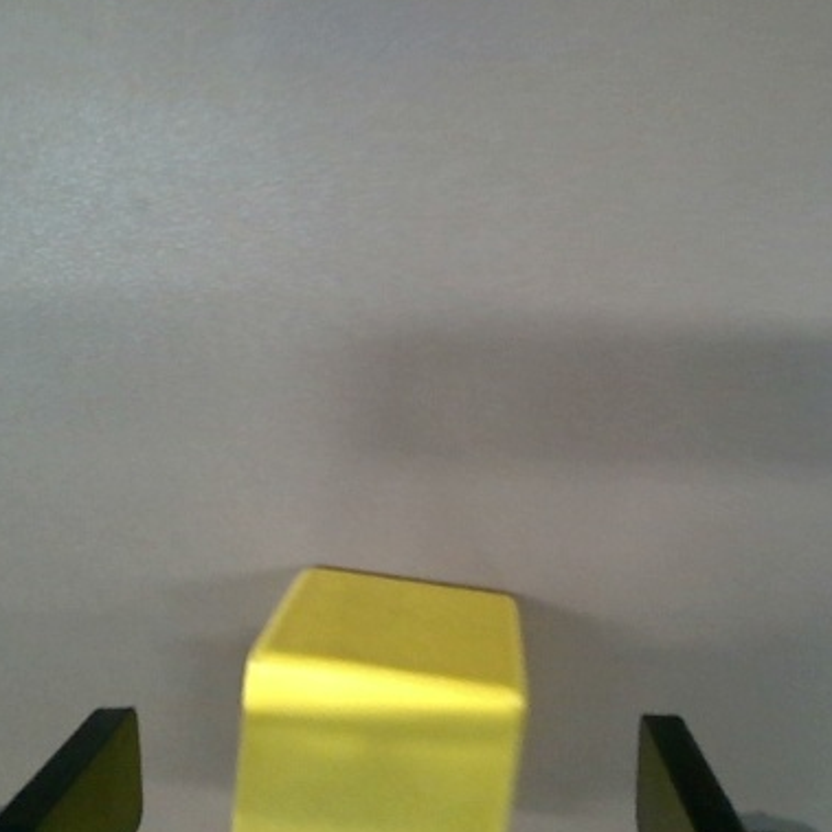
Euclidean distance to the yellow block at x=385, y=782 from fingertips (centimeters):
1.4
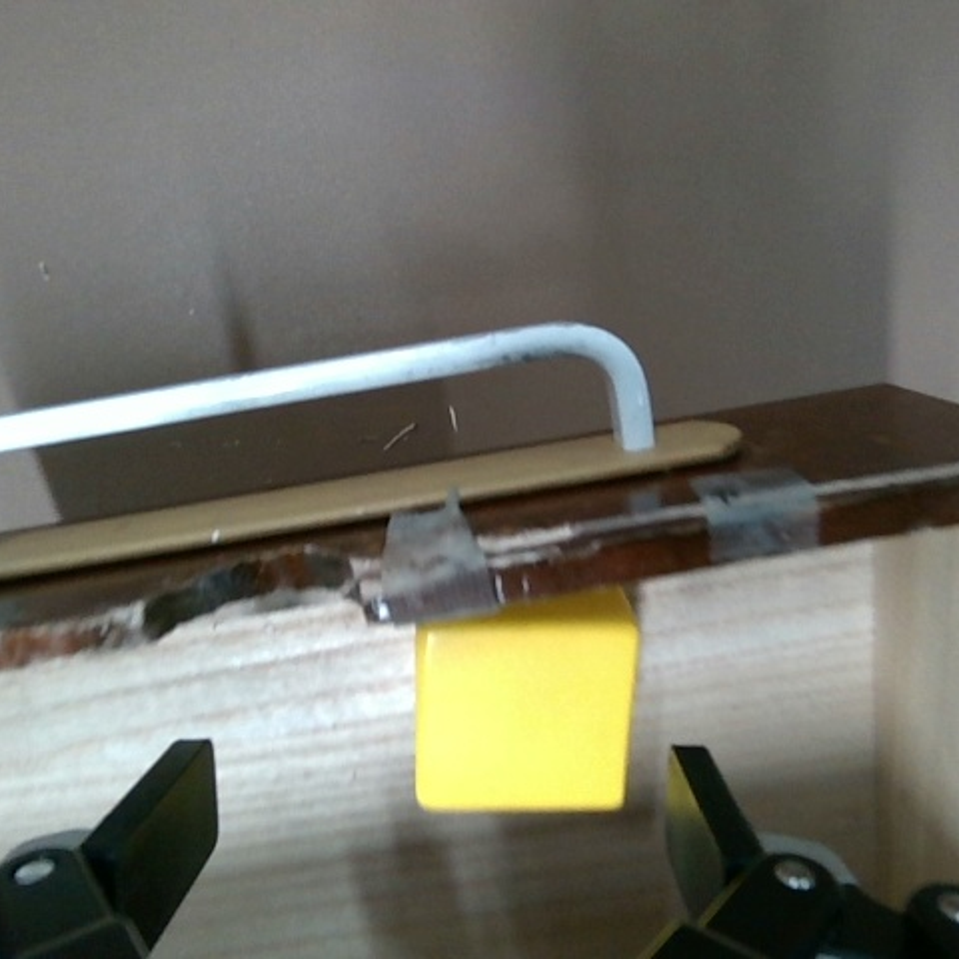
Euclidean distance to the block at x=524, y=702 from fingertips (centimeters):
2.0
